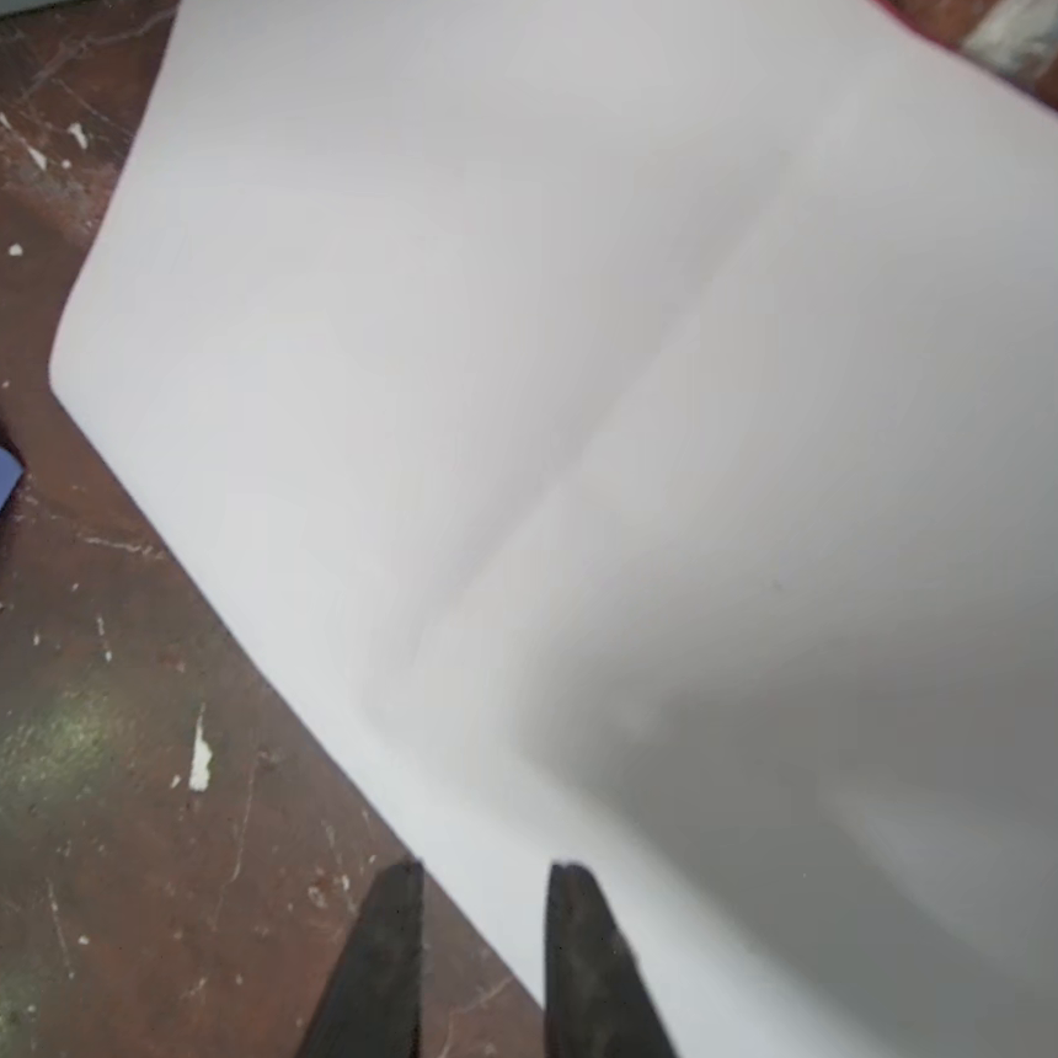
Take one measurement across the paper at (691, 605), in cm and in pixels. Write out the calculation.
True span ≈ 12.5 cm
Endpoints: (477, 925), (1029, 100)
Span in the image = √((1029 − 477)² + (925 − 100)²) = 993 px
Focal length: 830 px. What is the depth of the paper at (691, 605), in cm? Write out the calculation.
Distance from the camera = focal length × true span ÷ span in the image = 830 × 12.5 ÷ 993 = 10.4 cm
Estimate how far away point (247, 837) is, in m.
0.14
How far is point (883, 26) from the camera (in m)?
0.10
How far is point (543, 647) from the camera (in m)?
0.12
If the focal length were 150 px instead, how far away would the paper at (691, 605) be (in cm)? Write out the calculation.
Distance from the camera = focal length × true span ÷ span in the image = 150 × 12.5 ÷ 993 = 1.9 cm
